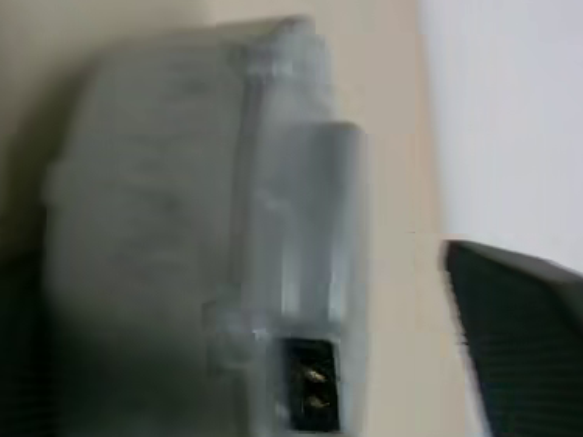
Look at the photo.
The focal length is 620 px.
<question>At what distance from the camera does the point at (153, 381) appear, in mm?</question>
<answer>approx. 74 mm</answer>
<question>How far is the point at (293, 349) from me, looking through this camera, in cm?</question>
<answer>approx. 7.6 cm</answer>
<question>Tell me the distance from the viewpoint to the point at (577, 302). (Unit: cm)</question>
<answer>approx. 7.6 cm</answer>
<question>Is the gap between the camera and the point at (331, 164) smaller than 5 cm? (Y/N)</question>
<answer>N</answer>
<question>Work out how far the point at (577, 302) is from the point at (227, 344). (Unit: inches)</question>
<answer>approx. 1.6 in</answer>
